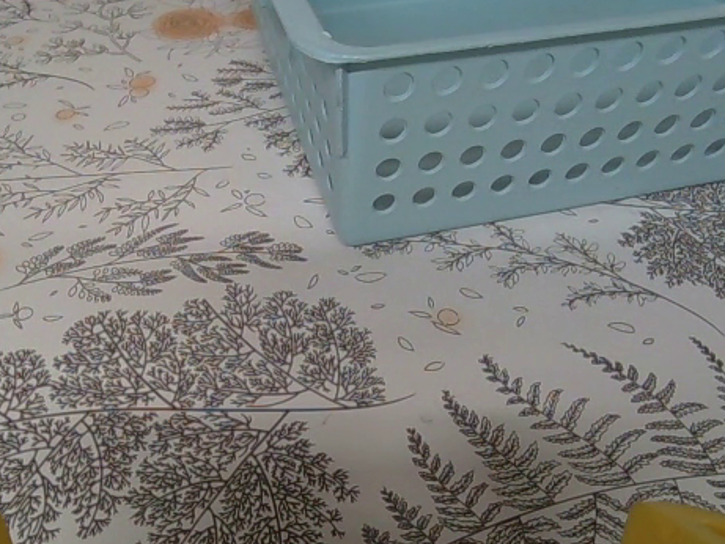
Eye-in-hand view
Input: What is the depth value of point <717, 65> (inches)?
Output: approximately 8.4 in
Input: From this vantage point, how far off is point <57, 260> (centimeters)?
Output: approximately 22.3 cm
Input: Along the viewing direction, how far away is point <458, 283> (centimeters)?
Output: approximately 22.5 cm
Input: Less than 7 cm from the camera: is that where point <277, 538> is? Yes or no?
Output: no
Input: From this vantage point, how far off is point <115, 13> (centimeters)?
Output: approximately 36.1 cm
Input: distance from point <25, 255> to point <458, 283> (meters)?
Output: approximately 0.163 m
